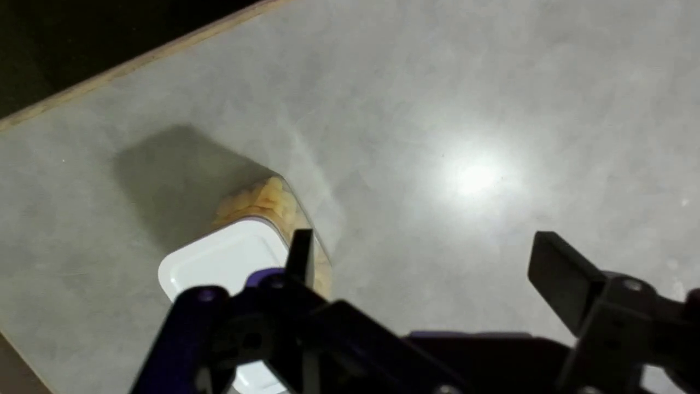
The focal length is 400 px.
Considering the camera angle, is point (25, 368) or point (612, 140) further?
point (25, 368)

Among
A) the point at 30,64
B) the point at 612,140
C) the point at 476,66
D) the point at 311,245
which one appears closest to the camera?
the point at 311,245

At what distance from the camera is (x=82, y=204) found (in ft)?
1.529

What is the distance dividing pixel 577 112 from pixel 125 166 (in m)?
0.519

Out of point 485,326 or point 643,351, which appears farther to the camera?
point 485,326

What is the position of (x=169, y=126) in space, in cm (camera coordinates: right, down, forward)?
(-20.1, -8.0, 44.2)

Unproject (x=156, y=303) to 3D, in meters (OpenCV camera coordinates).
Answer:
(-0.251, 0.134, 0.515)

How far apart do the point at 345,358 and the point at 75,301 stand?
1.833 feet

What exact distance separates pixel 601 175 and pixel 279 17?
0.416 m

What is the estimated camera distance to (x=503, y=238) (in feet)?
1.663

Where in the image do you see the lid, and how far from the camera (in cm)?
(229, 258), 32.1 cm

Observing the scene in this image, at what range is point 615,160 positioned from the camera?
1.579ft

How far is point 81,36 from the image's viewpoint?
1.106 metres

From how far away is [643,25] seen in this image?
435 mm

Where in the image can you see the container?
[281, 204]

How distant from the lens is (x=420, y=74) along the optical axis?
1.433 feet

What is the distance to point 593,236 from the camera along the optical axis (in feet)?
1.682

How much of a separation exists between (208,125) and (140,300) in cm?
24.8

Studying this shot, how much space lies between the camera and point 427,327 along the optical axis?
0.549 metres
